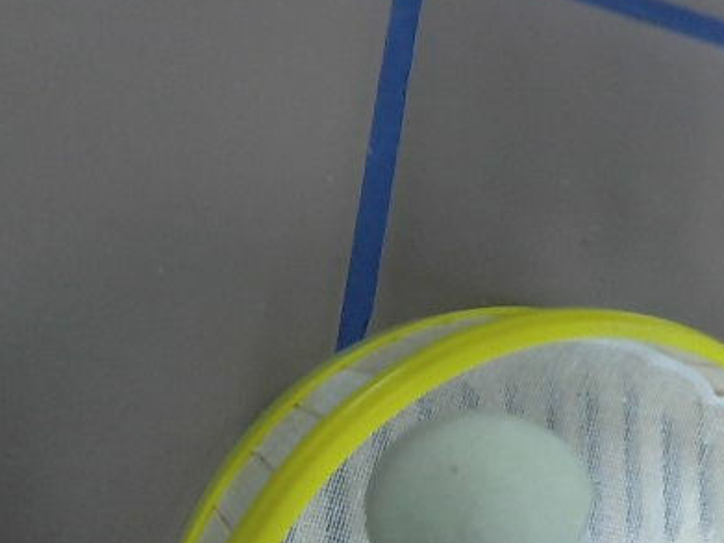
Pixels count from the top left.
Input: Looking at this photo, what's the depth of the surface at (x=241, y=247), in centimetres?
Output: It's about 25.8 cm away.
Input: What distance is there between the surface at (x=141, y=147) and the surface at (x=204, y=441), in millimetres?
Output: Just about 88 mm.
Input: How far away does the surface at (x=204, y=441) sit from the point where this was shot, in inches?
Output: Maybe 9.9 in.
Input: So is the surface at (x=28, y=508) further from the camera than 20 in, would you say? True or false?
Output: false
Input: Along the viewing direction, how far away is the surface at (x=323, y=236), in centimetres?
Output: It's about 26.6 cm away.
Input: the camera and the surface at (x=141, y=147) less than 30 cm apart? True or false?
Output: true
